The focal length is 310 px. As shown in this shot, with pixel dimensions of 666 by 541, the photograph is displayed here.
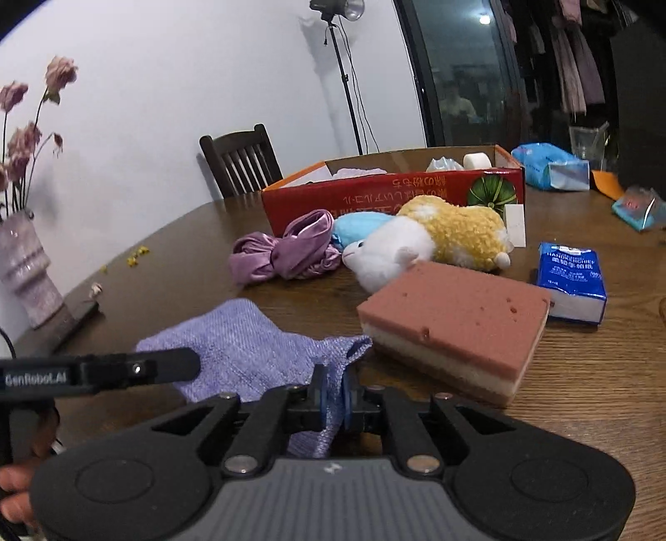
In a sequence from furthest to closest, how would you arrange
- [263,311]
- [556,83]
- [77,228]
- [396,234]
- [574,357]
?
[556,83]
[77,228]
[263,311]
[396,234]
[574,357]

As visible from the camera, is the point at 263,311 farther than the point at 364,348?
Yes

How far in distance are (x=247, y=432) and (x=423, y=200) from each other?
0.24 metres

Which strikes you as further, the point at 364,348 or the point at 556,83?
the point at 556,83

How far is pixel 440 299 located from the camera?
0.17m

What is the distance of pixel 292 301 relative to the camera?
27.1 centimetres

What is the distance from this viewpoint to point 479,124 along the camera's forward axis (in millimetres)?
1612

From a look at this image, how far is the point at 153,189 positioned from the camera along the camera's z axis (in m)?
0.79

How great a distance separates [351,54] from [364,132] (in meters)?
0.55

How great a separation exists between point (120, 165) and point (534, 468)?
987mm

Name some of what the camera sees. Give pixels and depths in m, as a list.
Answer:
- white roll (477, 160): 0.410 m
- chair (241, 160): 1.063 m
- blue tissue pack (572, 279): 0.163 m
- blue plastic bag (549, 167): 0.372 m
- red cardboard box (391, 200): 0.334 m
- purple knit cloth (245, 354): 0.170 m

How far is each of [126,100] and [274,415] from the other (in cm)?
102.4

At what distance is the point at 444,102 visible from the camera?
1.59 metres

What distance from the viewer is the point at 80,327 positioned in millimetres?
347

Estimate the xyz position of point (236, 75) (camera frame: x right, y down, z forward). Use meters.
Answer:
(-0.415, -0.958, 1.015)

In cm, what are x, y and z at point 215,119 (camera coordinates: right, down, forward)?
(-45.0, -69.0, 97.2)

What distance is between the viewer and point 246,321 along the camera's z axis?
0.633 feet

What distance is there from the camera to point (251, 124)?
1159 mm
